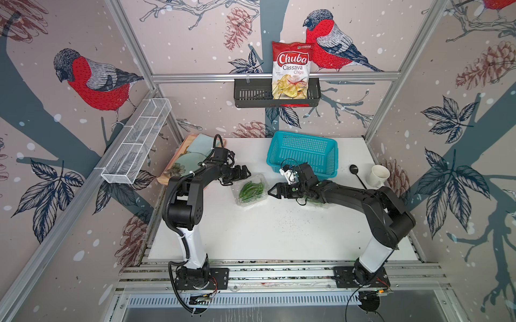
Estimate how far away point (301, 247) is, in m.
0.83
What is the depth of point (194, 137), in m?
1.21
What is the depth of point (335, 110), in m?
1.13
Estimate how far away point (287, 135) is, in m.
1.11
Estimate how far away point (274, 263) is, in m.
0.80
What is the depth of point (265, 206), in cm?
94.0
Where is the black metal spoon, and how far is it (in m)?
(353, 168), 1.054 m
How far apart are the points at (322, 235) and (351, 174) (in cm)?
38.6
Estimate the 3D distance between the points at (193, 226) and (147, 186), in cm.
53.6
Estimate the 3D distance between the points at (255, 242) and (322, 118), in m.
0.79
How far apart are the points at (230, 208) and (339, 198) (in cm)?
51.6
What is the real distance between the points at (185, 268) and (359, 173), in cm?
93.1
